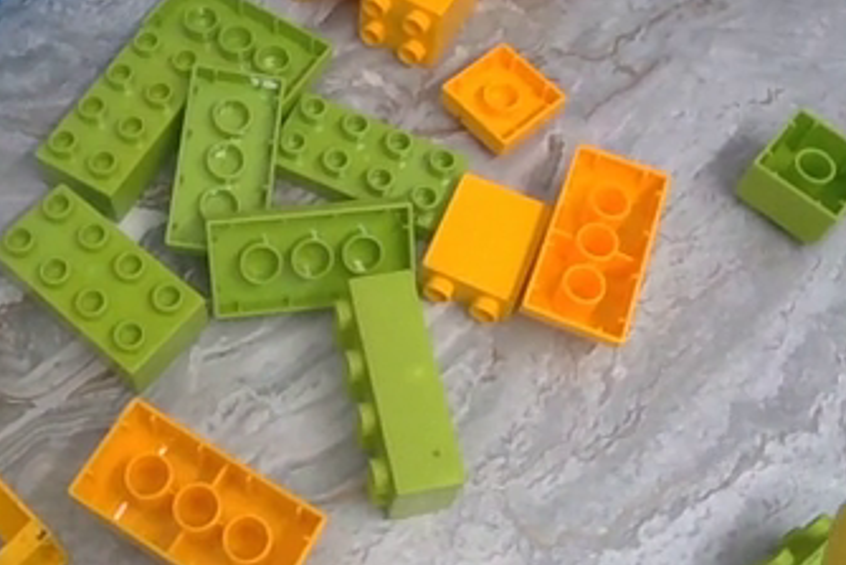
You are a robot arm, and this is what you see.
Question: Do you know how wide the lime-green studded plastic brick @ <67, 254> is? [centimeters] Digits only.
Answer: 3.0

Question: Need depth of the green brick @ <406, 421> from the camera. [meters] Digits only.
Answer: 0.271

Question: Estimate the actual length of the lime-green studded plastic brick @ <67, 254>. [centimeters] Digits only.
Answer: 6.5

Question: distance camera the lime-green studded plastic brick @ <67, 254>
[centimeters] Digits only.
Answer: 30.8

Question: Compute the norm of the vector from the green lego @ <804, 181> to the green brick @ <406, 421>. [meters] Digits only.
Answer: 0.161

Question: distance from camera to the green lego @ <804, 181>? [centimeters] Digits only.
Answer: 32.6

